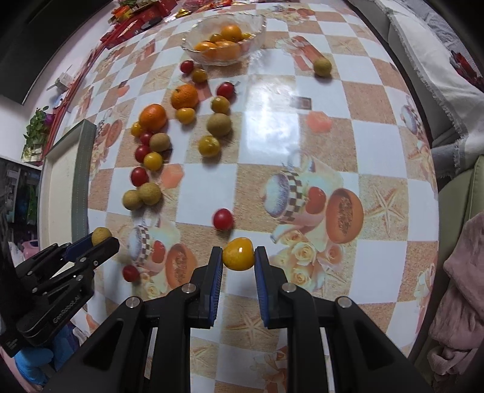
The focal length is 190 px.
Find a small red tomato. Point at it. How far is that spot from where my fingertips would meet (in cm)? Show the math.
Where the fingertips would meet: pixel (239, 257), depth ≈ 12.9 cm
Small red tomato: pixel (222, 217), depth ≈ 16.8 cm
Ahead = object depth - fingertip depth = 16.8 - 12.9 = 3.9 cm
Right of the fingertips ≈ -1.5 cm
Down from the fingertips ≈ -2.6 cm
Distance = √(ahead² + right² + down²) = √(3.9² + (-1.5)² + (-2.6)²) = 4.9 cm
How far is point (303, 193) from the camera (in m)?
0.170
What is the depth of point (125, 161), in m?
0.226
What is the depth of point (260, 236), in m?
0.173
